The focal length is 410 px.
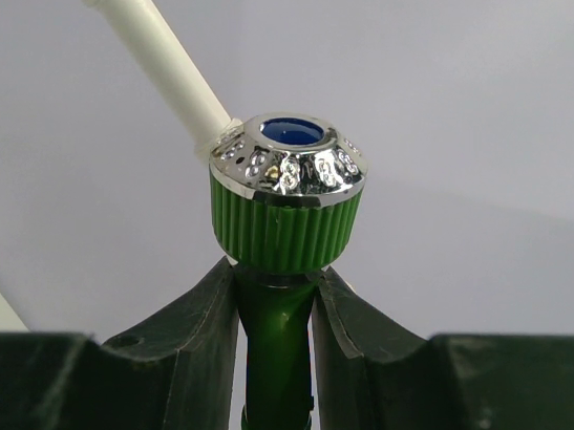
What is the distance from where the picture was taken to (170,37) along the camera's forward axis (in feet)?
0.70

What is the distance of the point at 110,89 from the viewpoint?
0.55 metres

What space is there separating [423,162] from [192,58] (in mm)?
348

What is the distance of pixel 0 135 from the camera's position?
552 mm

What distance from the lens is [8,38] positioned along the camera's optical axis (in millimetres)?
545

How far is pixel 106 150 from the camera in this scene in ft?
1.83

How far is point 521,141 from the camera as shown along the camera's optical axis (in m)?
0.58

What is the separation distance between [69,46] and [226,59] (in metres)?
0.21

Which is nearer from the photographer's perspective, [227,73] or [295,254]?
[295,254]

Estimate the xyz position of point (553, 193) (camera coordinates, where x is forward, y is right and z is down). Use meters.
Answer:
(0.583, 0.379, -0.031)

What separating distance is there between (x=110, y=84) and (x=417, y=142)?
428 millimetres

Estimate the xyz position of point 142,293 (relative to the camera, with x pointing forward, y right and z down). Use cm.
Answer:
(57.3, -20.4, 11.0)

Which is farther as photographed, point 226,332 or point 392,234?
point 392,234

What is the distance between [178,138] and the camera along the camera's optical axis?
0.56 meters

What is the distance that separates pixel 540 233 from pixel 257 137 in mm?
615

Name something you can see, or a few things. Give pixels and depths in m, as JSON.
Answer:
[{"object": "green faucet", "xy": [285, 218], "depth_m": 0.091}]

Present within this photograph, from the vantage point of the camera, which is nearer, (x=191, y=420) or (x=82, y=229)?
(x=191, y=420)

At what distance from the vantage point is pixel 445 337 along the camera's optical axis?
34 millimetres
